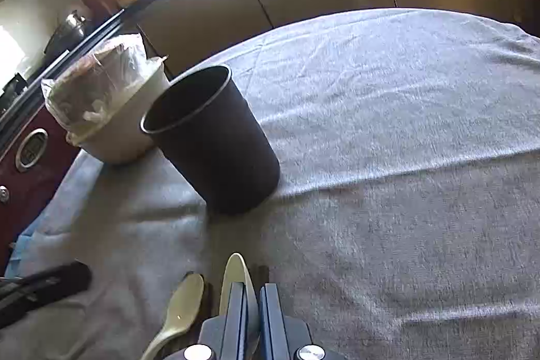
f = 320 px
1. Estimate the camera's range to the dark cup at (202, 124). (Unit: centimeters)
Its depth is about 20.5 centimeters.
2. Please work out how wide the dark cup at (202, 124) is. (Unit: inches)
About 2.8 inches, judging by the image.
